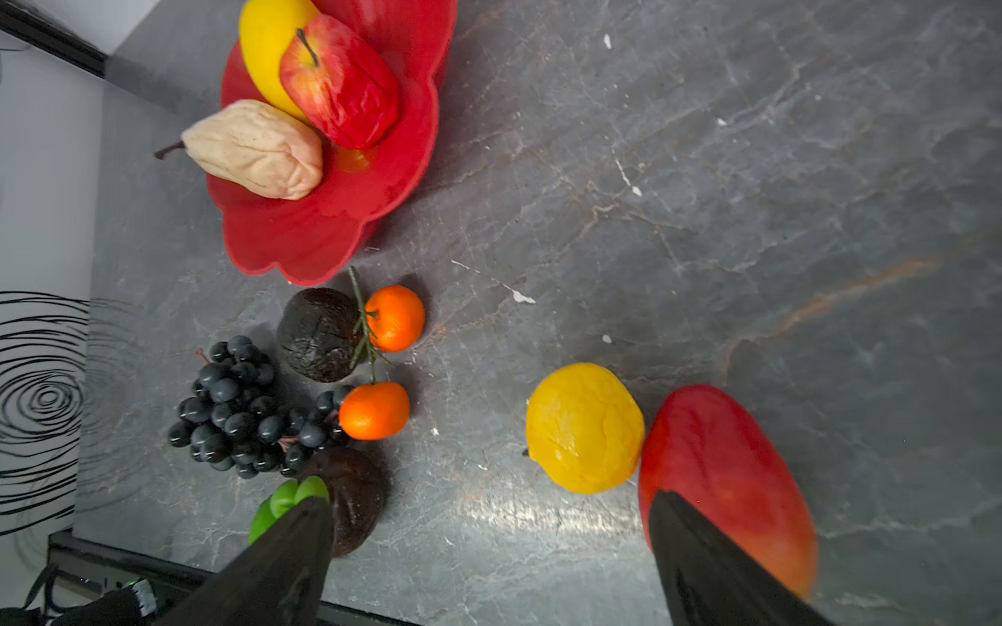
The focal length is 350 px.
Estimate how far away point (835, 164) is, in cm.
15.6
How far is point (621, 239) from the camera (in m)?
0.194
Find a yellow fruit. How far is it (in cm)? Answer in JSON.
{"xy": [585, 428], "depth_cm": 14.7}
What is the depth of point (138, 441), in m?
0.424
